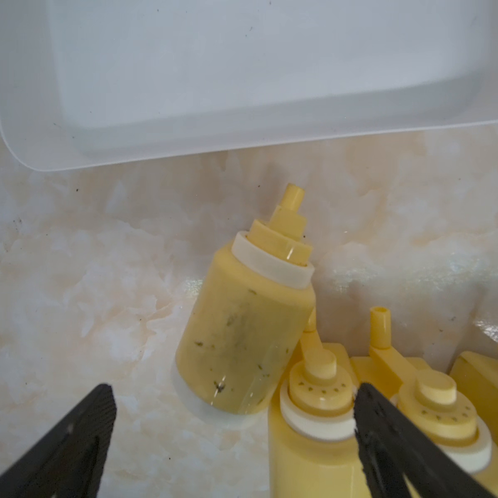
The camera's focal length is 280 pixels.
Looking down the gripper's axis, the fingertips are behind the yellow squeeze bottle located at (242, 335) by 0.5 inches.
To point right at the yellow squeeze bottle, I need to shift 0.1 inches right and 0.6 inches up.
